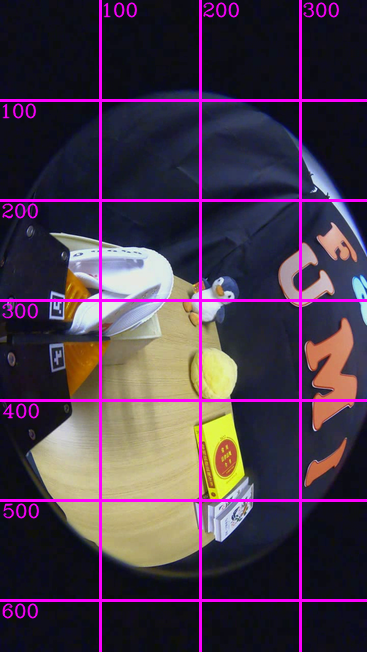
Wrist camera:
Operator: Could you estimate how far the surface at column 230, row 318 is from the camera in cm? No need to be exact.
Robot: 78 cm
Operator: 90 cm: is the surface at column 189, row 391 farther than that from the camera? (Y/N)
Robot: N
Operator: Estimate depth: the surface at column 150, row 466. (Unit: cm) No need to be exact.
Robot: 30 cm
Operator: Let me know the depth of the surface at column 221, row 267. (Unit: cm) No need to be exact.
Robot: 91 cm
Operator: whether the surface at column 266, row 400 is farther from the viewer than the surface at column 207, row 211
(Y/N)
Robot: N
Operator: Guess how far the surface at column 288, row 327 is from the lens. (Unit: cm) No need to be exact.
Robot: 53 cm
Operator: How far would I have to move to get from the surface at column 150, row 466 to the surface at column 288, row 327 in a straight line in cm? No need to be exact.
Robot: 71 cm
